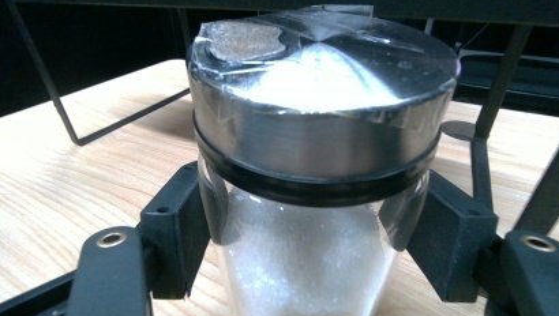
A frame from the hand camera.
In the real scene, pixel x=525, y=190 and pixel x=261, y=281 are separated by 21.6 cm, point to point.
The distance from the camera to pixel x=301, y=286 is 6.9 cm.
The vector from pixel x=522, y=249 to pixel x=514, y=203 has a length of 16.8 cm.
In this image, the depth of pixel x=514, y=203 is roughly 19.2 cm.
